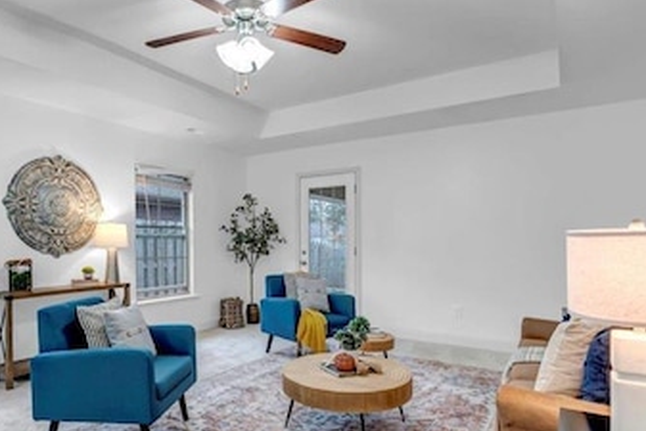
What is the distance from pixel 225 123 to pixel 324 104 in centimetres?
112

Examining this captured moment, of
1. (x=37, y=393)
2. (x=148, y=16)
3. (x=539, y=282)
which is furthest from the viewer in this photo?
(x=539, y=282)

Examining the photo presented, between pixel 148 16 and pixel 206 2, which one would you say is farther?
pixel 148 16

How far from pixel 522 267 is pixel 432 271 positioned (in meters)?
0.90

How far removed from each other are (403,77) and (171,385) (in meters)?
3.51

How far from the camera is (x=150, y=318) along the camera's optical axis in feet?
16.9

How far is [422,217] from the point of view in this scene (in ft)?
18.3

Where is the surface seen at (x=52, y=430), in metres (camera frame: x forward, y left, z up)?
(2.32, 1.48, -1.17)

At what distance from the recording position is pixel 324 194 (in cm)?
619

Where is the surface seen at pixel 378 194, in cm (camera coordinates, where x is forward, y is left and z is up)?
(581, -61, 23)

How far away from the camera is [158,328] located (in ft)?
9.88

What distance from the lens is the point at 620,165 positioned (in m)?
4.78

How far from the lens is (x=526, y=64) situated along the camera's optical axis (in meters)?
4.31

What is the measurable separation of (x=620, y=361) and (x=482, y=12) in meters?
2.61

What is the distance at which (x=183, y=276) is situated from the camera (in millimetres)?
5794

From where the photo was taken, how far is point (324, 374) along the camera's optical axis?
2798 millimetres

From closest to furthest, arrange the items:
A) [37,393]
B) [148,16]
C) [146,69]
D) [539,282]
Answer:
[37,393], [148,16], [146,69], [539,282]

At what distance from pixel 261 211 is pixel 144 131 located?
203 cm

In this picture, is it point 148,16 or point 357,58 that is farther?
point 357,58

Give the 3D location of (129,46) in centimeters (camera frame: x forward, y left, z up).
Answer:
(359, 153, 130)

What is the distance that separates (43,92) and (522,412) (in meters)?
4.08

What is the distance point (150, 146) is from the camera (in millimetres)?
5287

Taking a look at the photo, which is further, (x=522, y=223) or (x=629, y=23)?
(x=522, y=223)
